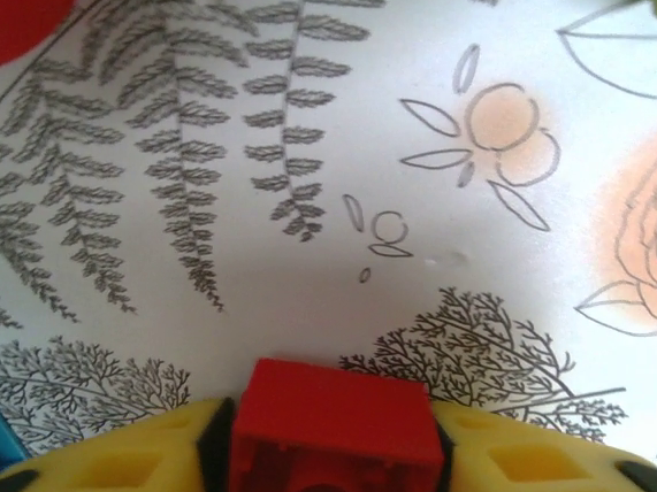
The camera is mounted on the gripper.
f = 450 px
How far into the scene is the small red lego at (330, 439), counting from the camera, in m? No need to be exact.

0.07 m

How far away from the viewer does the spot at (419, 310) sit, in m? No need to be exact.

0.08 m

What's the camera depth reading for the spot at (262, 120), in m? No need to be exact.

0.07 m

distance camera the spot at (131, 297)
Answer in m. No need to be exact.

0.09 m

